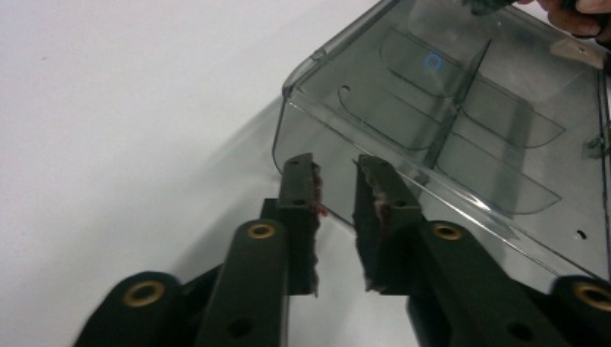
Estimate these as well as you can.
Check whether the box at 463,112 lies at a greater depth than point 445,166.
yes

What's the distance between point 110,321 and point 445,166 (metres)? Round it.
about 0.17 metres

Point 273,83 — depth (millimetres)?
about 183 millimetres

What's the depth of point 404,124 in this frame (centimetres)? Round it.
about 19 centimetres

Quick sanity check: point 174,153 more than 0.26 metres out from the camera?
no

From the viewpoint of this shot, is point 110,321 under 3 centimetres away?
no

